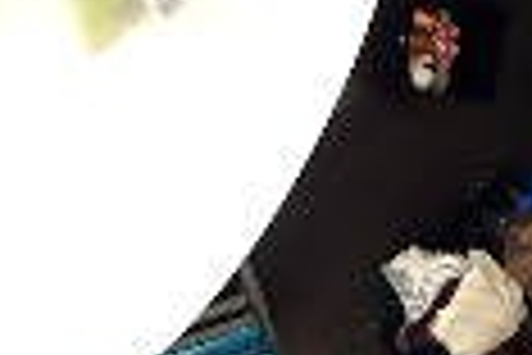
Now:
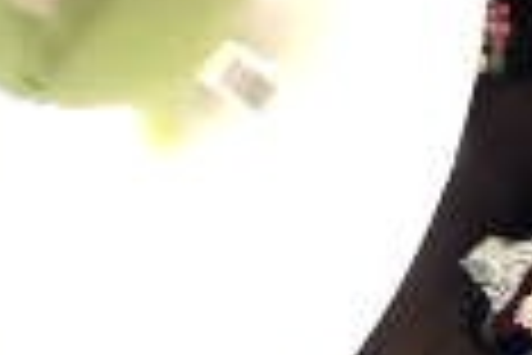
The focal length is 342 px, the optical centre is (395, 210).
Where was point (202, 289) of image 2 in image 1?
[91, 179]
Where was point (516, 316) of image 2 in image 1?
[431, 328]
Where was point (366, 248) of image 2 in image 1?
[244, 168]
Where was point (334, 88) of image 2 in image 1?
[237, 17]
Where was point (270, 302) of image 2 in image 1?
[148, 206]
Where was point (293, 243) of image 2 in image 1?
[177, 149]
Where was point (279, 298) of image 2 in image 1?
[157, 203]
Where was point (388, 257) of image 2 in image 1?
[265, 182]
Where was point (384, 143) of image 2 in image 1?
[273, 72]
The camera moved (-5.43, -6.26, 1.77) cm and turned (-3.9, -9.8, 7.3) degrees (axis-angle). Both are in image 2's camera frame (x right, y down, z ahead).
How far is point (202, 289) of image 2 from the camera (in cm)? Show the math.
Match in image 1: (91, 179)
Lens distortion: too large to triangulate
Estimated depth ≈ 20.6 cm
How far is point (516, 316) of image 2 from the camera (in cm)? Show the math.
Match in image 1: (431, 328)
Lens distortion: too large to triangulate
Estimated depth ≈ 105.0 cm
